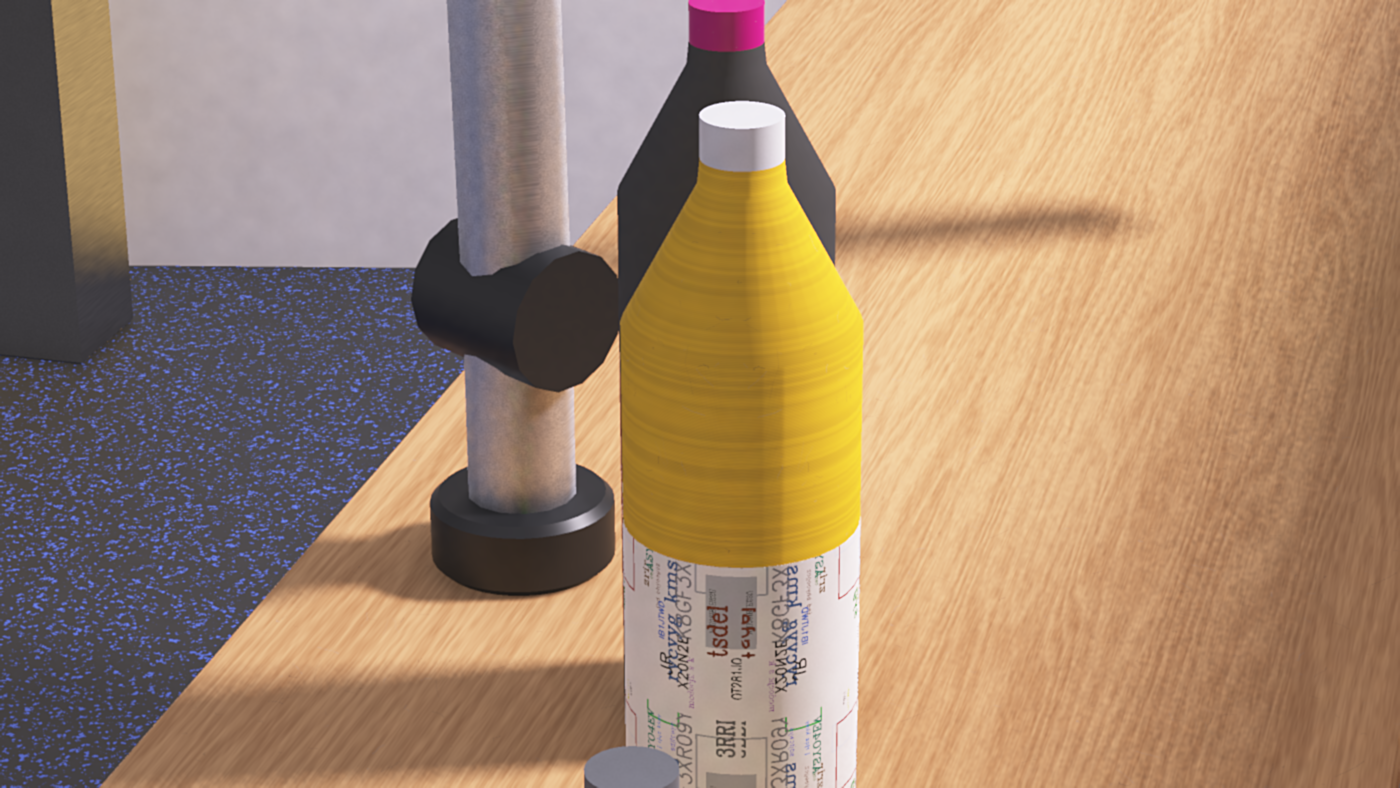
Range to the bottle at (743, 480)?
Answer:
3.8 ft.
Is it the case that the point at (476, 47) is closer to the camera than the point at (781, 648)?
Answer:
No.
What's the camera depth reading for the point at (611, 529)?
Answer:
5.0 ft.
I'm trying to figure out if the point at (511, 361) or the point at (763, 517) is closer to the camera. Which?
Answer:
The point at (763, 517).
